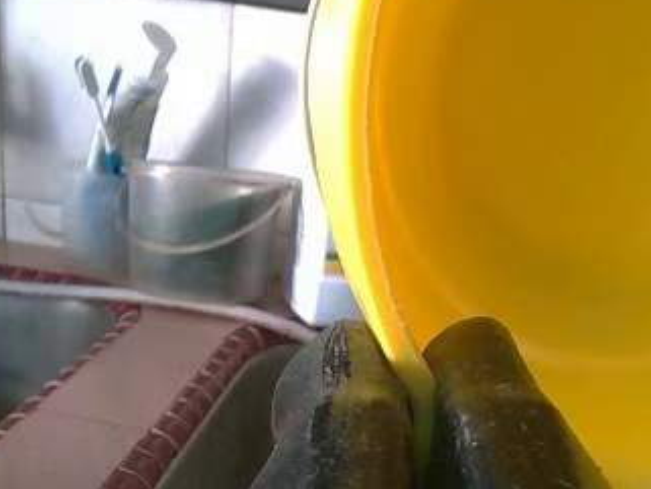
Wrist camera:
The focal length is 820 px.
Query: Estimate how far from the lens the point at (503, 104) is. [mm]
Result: 136 millimetres
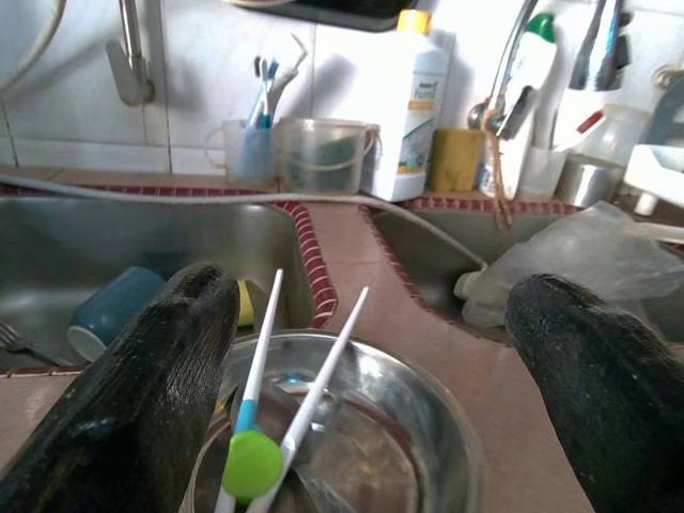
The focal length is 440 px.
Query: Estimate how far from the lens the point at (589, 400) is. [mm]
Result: 73 millimetres
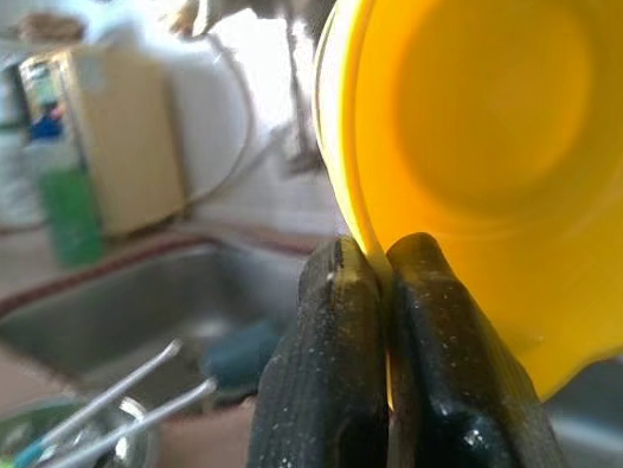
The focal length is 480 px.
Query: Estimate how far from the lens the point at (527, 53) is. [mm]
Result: 128 millimetres
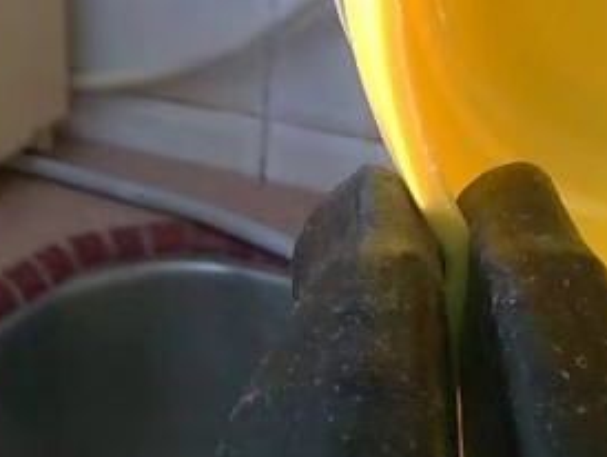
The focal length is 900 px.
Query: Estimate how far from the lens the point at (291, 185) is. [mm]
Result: 492 millimetres
